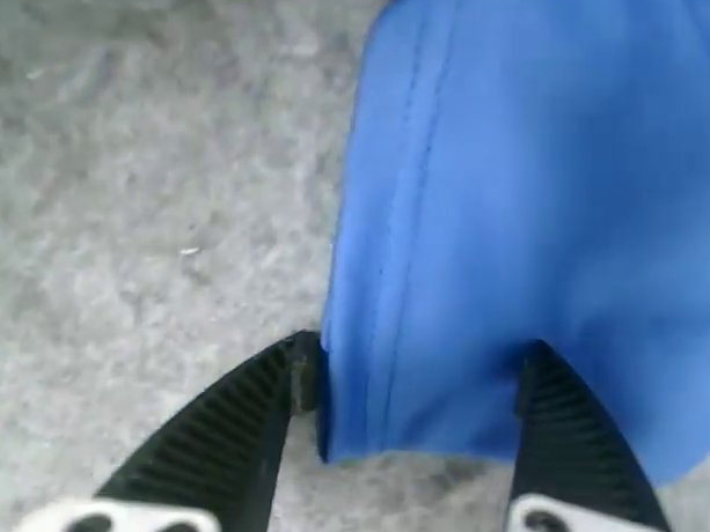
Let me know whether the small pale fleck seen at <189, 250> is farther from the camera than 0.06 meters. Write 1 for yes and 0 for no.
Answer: 1
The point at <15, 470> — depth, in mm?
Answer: 119 millimeters
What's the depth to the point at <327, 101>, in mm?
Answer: 108 millimeters
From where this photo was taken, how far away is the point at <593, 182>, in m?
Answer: 0.111 meters
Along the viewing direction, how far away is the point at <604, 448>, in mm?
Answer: 85 millimeters
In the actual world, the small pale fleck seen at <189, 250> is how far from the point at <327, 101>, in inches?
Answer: 1.7 inches
